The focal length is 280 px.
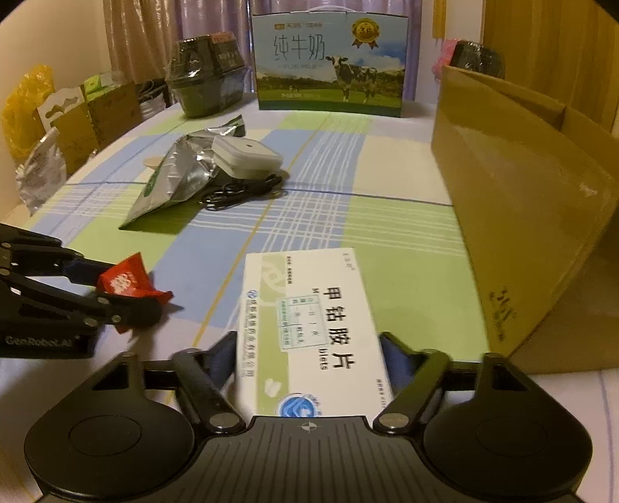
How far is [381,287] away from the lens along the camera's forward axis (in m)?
0.196

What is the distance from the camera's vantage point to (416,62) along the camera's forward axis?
3.426 ft

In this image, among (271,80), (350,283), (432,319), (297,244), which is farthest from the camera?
(271,80)

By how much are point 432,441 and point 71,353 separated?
0.142m

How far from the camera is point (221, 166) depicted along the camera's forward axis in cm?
27.6

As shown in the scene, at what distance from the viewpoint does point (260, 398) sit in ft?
0.345

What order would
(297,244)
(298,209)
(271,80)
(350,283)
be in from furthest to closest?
(271,80) → (298,209) → (297,244) → (350,283)

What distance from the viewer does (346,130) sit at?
40.8 centimetres

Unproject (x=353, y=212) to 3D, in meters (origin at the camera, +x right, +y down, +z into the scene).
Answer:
(0.040, -0.050, 0.259)

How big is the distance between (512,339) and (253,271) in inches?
5.84

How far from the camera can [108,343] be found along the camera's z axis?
16.2cm

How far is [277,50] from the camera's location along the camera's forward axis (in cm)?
40.7

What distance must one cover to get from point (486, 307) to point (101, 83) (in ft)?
5.237

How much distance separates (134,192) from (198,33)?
4.639 ft

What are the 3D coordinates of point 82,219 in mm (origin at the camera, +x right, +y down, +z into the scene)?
(-282, -60, 278)

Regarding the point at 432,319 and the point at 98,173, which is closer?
the point at 432,319

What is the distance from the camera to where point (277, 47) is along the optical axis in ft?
1.320

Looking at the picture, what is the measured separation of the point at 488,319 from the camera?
0.162 metres

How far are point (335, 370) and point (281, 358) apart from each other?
0.023 meters

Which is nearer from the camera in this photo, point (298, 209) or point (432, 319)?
point (432, 319)

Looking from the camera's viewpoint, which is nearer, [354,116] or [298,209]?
[298,209]

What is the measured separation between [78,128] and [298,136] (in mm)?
1061

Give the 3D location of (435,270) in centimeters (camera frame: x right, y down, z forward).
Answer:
(9.6, 0.3, 20.6)
